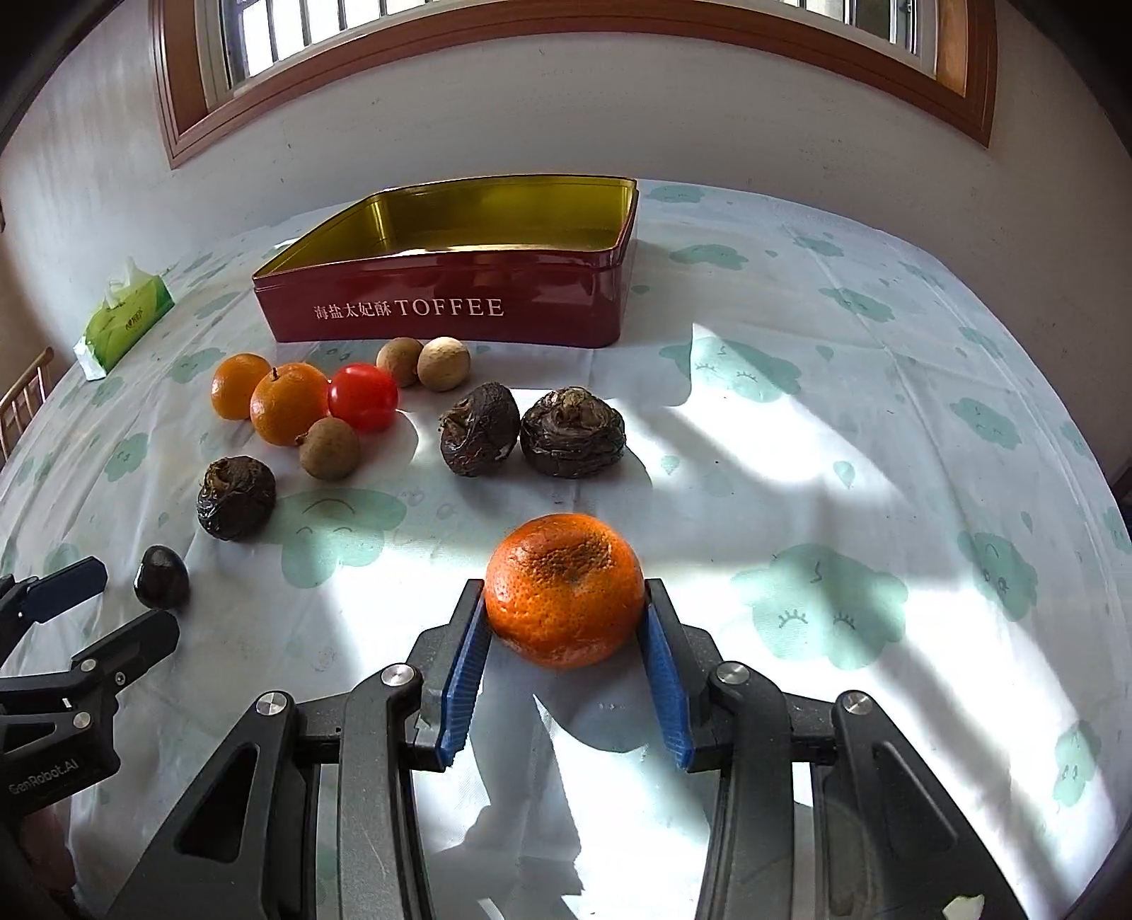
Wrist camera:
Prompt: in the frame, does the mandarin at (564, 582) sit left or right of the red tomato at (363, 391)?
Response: right

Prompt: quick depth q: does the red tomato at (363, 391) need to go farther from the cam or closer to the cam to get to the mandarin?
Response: closer

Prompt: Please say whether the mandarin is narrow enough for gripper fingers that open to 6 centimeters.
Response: yes

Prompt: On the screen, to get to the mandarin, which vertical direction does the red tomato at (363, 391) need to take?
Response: down

